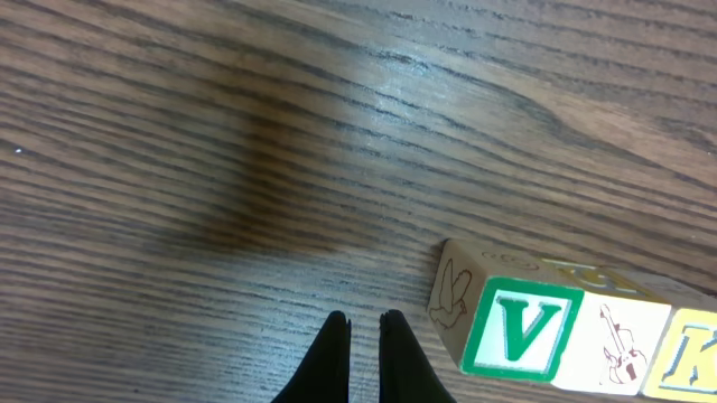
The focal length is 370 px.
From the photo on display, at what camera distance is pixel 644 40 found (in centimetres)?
11.5

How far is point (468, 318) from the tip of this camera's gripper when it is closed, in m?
0.030

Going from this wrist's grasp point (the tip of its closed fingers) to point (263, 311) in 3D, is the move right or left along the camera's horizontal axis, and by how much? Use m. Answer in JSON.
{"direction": "left", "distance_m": 0.031}

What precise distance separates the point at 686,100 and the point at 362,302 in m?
0.129

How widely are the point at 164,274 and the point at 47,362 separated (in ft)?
0.156

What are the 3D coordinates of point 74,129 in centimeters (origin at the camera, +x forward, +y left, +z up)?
(10.1, 8.0, 2.1)

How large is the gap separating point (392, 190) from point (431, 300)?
1.58 inches

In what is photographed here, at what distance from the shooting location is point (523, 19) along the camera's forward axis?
0.358 ft

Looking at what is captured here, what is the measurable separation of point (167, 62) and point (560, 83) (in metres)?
0.118

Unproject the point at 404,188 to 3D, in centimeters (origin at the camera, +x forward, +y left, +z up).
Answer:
(11.6, -1.4, 0.4)

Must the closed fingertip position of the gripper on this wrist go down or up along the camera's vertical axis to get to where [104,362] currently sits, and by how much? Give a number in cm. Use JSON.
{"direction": "down", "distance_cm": 1.8}

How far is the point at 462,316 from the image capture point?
10.2 cm

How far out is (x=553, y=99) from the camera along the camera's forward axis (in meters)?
0.116

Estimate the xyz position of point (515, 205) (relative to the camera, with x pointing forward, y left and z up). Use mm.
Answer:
(122, -53, -1)

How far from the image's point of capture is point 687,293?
117mm

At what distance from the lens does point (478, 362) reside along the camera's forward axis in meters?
0.098

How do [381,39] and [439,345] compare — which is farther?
[439,345]

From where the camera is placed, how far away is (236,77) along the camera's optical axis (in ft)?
0.340

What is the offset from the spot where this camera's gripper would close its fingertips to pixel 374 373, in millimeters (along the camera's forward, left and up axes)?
(35, -6, -28)

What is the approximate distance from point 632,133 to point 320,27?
0.108 meters

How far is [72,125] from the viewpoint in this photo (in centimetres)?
10.1

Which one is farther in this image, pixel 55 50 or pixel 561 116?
pixel 561 116

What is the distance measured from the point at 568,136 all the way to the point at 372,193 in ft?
0.221

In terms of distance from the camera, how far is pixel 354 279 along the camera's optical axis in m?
0.121
